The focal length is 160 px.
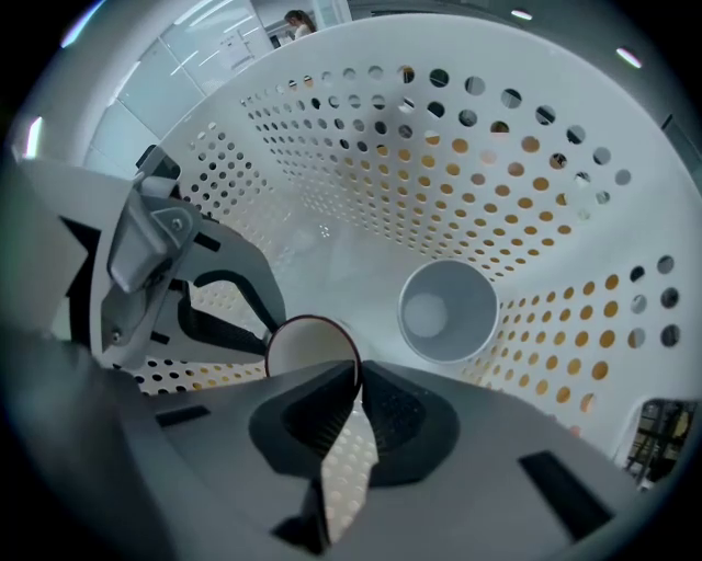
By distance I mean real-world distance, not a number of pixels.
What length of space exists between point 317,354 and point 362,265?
0.378 ft

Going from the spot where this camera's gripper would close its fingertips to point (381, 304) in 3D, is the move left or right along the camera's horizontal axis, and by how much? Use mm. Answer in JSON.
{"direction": "right", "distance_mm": 32}

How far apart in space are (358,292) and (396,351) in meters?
0.082

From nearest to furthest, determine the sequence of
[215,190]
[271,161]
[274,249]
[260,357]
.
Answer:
[260,357] < [215,190] < [271,161] < [274,249]

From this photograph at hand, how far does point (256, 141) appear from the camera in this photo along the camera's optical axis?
129 millimetres

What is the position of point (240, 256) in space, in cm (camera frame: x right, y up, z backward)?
(-6.6, 1.2, -8.0)

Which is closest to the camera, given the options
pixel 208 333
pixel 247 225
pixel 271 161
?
pixel 208 333

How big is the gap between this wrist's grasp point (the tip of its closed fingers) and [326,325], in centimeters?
2.7

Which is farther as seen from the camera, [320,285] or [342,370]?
[320,285]

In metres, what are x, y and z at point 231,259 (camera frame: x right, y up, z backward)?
(-0.069, 0.011, -0.076)

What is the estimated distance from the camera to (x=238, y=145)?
0.124m

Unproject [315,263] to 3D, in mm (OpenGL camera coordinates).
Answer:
(-59, 21, -215)

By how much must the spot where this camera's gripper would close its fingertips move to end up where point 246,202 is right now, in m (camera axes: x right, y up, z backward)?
(-0.133, 0.148, -0.063)

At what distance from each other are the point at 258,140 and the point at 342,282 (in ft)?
0.623

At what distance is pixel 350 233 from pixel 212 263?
16.1cm

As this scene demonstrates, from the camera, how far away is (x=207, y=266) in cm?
6.6

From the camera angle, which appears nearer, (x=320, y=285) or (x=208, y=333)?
(x=208, y=333)

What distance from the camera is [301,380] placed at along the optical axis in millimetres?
71

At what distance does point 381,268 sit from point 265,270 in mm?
129

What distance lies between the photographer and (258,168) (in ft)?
0.513

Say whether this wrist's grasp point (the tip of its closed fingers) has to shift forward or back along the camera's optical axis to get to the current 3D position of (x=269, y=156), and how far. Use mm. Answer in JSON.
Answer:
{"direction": "forward", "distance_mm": 42}

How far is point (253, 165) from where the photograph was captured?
0.496 ft

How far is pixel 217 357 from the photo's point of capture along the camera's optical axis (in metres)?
0.083

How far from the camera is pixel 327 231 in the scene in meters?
0.215

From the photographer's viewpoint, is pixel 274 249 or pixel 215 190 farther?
pixel 274 249

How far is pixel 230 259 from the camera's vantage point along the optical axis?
2.98 inches
